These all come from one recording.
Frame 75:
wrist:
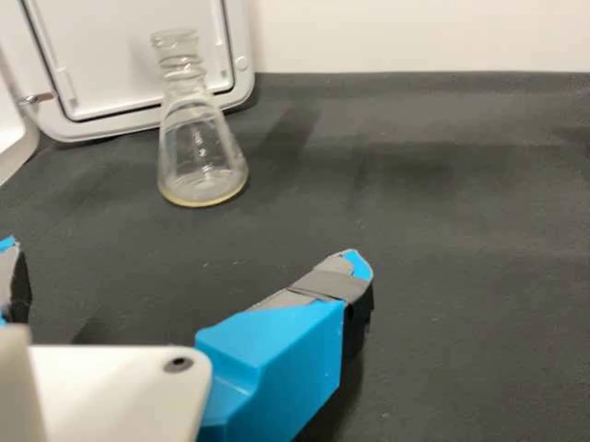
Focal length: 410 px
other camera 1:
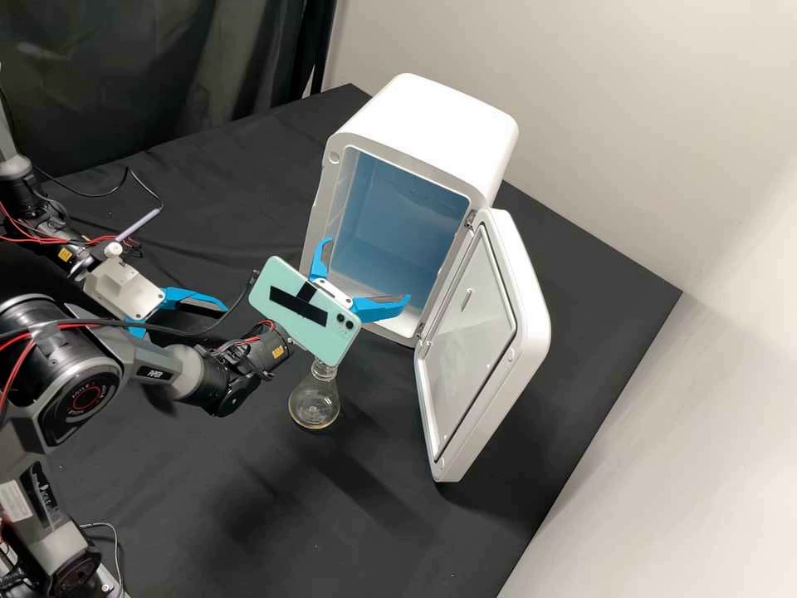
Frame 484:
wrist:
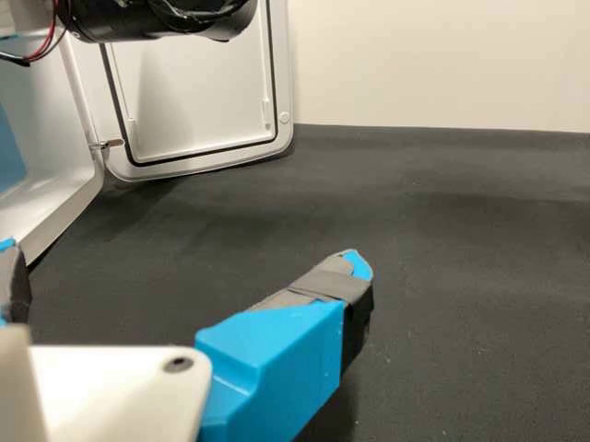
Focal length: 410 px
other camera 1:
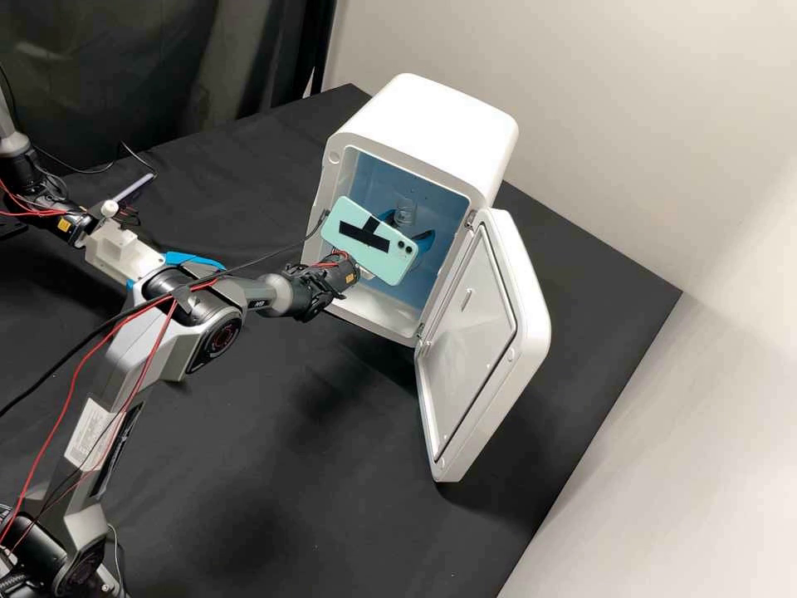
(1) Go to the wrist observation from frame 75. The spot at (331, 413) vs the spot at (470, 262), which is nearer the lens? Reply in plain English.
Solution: That's the spot at (331, 413).
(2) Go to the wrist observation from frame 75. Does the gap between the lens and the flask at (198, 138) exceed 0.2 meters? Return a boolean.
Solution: True
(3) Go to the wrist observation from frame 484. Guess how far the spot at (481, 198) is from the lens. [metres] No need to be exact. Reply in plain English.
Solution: I'd estimate 0.47 meters.
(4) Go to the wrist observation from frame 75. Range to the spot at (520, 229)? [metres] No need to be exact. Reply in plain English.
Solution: I'd estimate 0.31 meters.
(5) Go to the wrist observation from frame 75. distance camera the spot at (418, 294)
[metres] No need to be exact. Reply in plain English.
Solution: Roughly 0.26 meters from the viewpoint.
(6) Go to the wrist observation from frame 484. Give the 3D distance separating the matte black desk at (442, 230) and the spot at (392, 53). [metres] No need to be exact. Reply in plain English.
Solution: roughly 0.39 meters
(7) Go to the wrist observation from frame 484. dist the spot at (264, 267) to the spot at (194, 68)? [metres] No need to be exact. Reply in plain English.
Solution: Straight line: 0.30 meters.
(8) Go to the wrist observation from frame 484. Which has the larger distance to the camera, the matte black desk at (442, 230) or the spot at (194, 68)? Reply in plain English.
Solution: The spot at (194, 68), by depth.
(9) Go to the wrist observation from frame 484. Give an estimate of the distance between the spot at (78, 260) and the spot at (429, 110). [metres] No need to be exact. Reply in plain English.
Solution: Estimated: 0.58 meters.
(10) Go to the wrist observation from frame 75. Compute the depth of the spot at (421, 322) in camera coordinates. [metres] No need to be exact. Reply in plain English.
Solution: It's 0.24 meters away.
